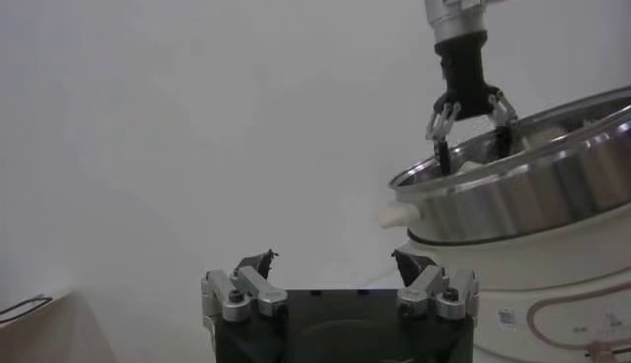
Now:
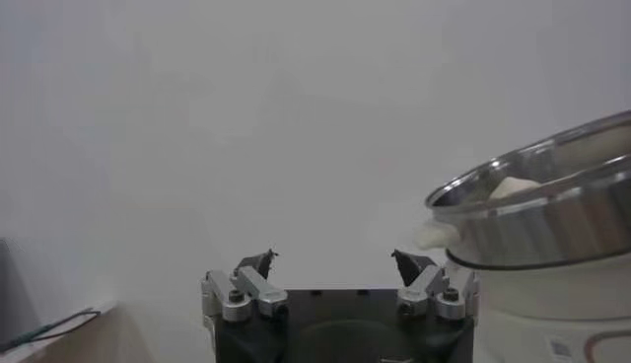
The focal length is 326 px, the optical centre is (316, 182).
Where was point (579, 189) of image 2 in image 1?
[526, 167]
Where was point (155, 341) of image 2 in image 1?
[114, 328]
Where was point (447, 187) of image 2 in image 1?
[411, 171]
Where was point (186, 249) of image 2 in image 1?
[149, 232]
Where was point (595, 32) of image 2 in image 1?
[552, 31]
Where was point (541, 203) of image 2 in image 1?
[494, 180]
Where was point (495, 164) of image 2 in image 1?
[457, 150]
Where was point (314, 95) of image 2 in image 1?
[284, 78]
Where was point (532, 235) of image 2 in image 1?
[486, 210]
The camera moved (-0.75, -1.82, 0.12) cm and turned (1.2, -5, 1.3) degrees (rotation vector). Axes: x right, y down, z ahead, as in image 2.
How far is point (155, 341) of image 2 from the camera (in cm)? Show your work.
In image 1: (114, 328)
Lens distortion: small
With the camera's turn undone = (114, 328) rotated by (-1.2, 5, -1.3) degrees = (153, 333)
Parallax in y = 333 − 341 = -8 px, too small to triangulate
Estimated depth ≈ 76.7 cm
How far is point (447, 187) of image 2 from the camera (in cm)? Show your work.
In image 1: (411, 171)
Lens distortion: small
With the camera's turn undone = (411, 171) rotated by (-1.2, 5, -1.3) degrees = (442, 175)
Parallax in y = 175 − 187 = -12 px
Pixels from centre = 175 − 182 = -7 px
Depth = (focal length × move down − pixels from centre × move ahead) ÷ parallax = (326 × (-1.82) − (-7) × 0.12) ÷ (-12) = (-593.32 − (-0.84)) ÷ (-12) = -592.48 ÷ (-12) = 49.4 cm
